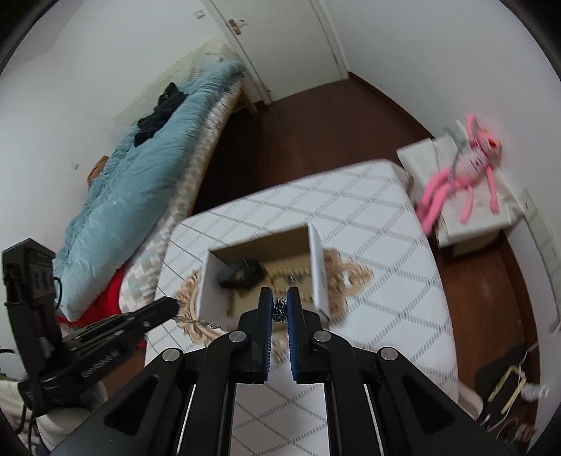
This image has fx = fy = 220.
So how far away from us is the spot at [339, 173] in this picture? 40.4 centimetres
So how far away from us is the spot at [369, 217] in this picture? 32.8 centimetres
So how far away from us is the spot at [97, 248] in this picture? 42.5 centimetres
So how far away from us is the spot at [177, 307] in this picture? 17.1 centimetres
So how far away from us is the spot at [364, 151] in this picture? 102.7 centimetres
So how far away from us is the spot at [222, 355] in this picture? 6.6 centimetres
